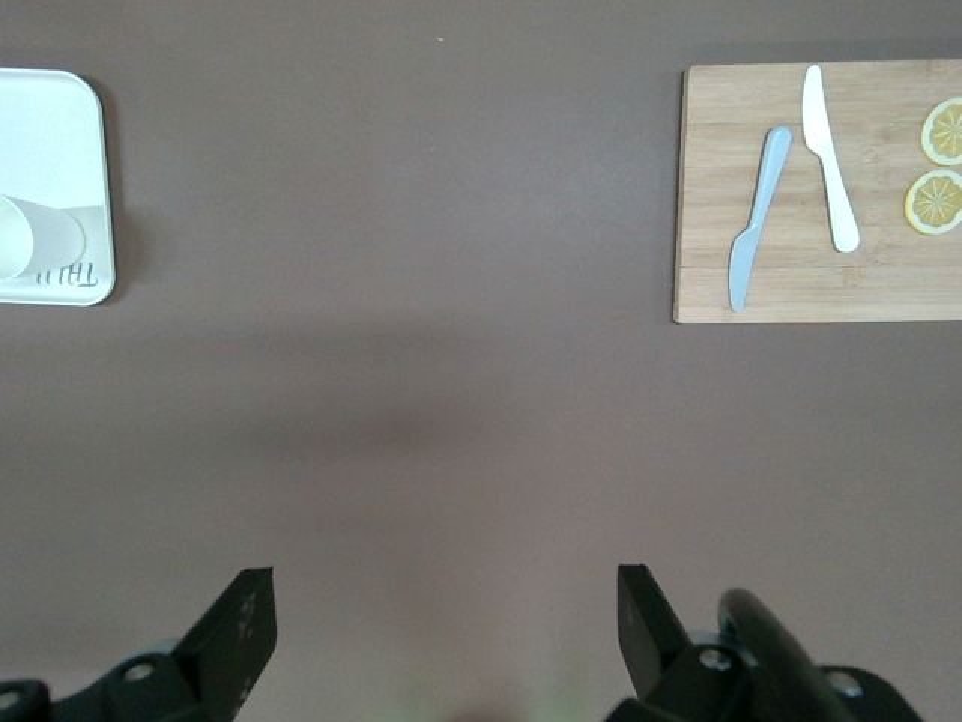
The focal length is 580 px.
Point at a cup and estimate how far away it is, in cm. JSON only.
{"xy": [41, 239], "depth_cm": 50.9}
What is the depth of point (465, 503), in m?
0.628
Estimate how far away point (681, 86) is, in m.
0.548
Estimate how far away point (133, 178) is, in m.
0.568
